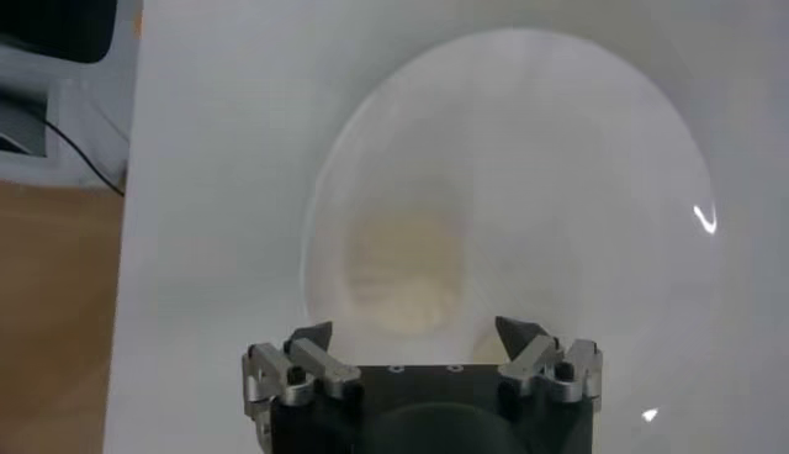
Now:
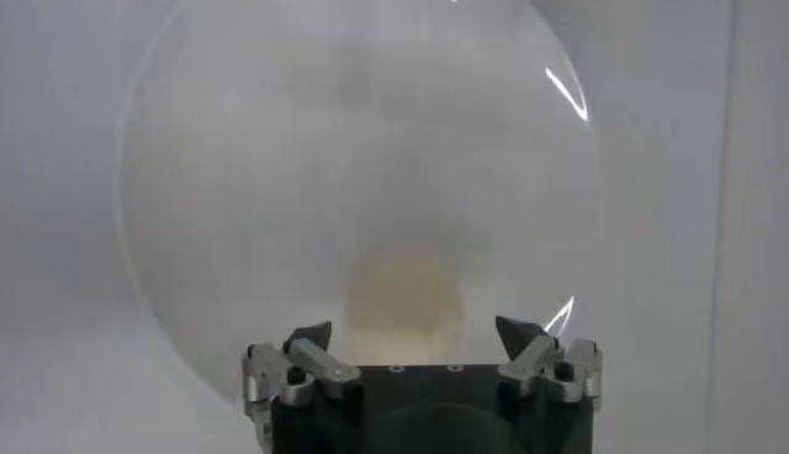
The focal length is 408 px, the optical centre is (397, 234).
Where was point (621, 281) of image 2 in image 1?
[731, 355]
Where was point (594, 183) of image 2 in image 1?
[714, 262]
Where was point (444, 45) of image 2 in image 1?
[579, 130]
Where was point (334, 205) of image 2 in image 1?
[470, 273]
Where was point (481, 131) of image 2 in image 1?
[606, 209]
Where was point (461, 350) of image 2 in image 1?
hidden
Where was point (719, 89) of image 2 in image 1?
out of view
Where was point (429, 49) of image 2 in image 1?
[566, 134]
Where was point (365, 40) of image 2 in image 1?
[510, 126]
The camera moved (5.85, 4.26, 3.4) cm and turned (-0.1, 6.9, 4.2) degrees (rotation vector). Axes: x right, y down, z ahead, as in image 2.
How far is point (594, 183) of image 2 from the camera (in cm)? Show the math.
Match in image 1: (714, 262)
Lens distortion: small
Corrected for the turn = (714, 262) rotated by (0.1, -6.9, -4.2) degrees = (643, 239)
Disparity in y = 239 - 183 = 56 px
Pixels from centre = 239 - 234 = 5 px
Depth = (focal length * move down - pixels from centre * move ahead) / disparity = (408 * 4.26 - 5 * 3.4) / 56 = (1738.08 - 17) / 56 = 1721.08 / 56 = 30.7 cm
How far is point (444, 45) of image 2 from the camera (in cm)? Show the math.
Match in image 1: (579, 130)
Lens distortion: small
Corrected for the turn = (579, 130) rotated by (0.1, -6.9, -4.2) degrees = (515, 123)
Disparity in y = 123 - 45 = 78 px
Pixels from centre = 123 - 234 = -111 px
Depth = (focal length * move down - pixels from centre * move ahead) / disparity = (408 * 4.26 - (-111) * 3.4) / 78 = (1738.08 - (-377.4)) / 78 = 2115.48 / 78 = 27.1 cm
